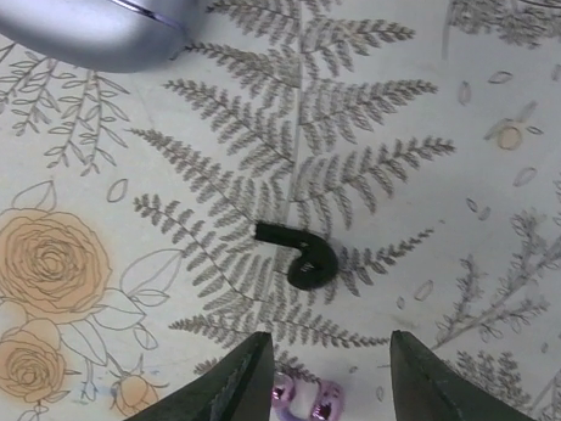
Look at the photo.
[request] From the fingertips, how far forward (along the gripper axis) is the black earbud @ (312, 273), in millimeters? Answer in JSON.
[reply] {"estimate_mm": 32}
